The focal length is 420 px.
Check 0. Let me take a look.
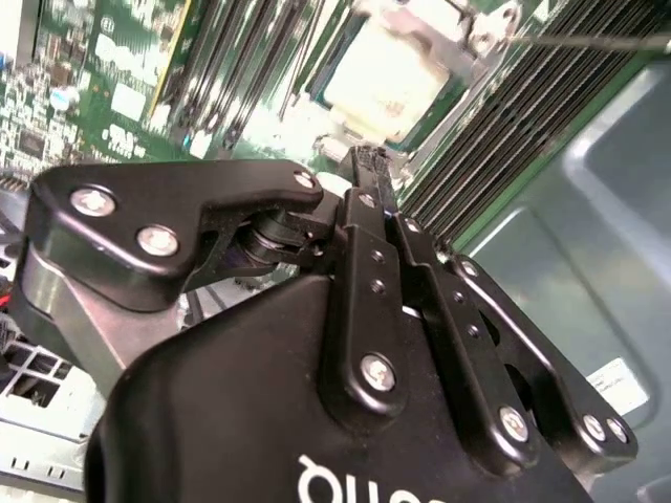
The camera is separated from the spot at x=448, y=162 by 20 cm.
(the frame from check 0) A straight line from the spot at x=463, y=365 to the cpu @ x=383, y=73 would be 13 cm long.
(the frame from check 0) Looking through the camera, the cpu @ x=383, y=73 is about 17 cm away.
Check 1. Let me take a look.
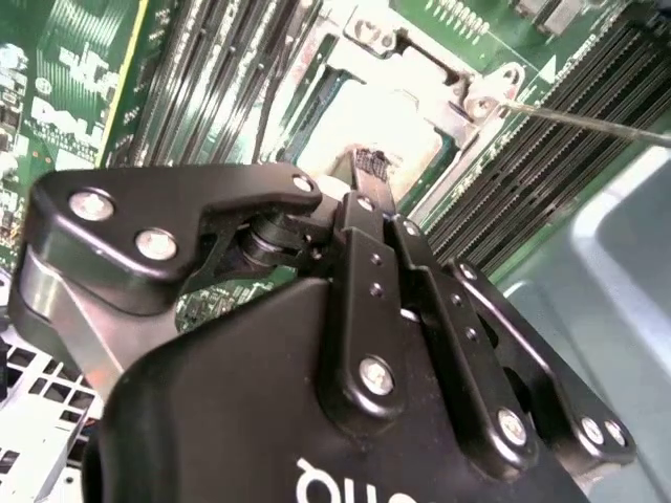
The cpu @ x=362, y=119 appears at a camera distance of 14 cm.
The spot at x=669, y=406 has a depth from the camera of 12 cm.
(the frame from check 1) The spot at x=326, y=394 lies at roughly 7 cm from the camera.
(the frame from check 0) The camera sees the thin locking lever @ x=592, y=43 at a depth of 17 cm.
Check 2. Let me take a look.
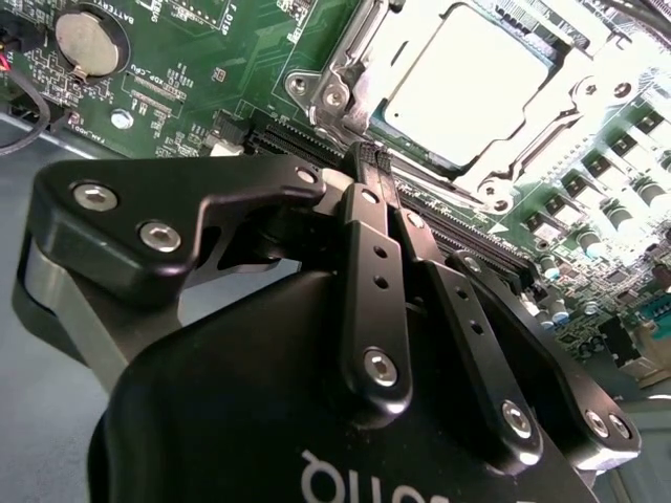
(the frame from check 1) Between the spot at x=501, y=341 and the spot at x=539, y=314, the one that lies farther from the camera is the spot at x=539, y=314.
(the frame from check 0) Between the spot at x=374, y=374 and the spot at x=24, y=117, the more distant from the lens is the spot at x=24, y=117.
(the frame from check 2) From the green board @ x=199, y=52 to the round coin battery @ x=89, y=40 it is 3 cm.
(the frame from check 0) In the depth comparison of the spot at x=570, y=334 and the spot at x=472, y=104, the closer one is the spot at x=570, y=334.
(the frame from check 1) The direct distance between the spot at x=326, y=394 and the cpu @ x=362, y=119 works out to 10 cm.
